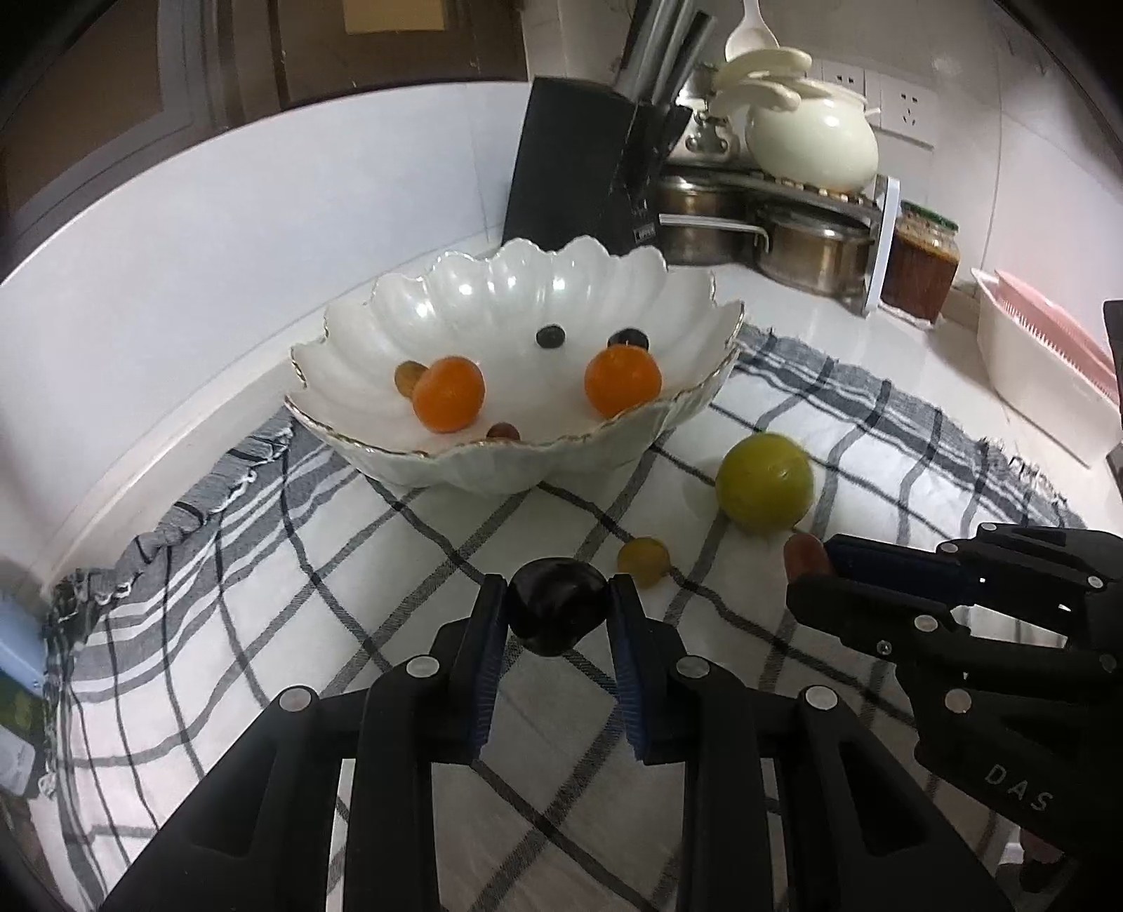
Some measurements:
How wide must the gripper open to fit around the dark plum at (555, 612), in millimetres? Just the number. 28
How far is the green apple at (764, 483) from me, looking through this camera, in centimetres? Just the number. 17.3
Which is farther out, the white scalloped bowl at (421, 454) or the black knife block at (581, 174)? black knife block
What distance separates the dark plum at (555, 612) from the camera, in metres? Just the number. 0.107
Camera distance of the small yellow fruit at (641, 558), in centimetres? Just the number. 17.7
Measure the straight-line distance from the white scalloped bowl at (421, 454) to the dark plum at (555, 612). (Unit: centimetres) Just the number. 9.0
